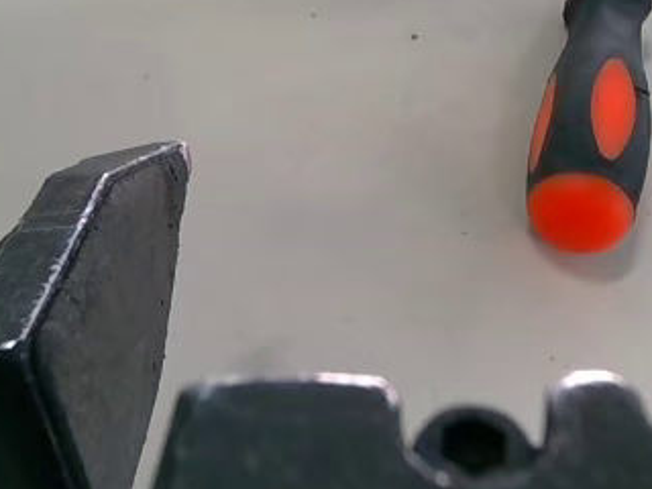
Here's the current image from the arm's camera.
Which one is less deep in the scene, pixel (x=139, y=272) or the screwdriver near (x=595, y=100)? pixel (x=139, y=272)
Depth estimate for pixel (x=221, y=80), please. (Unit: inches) about 7.0 in
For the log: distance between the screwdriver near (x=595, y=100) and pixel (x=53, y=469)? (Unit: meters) about 0.148 m
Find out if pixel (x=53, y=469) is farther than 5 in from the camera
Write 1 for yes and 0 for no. 0
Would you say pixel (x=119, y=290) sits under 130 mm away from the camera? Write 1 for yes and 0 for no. 1
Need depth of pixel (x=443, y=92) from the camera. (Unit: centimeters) about 18.8 cm
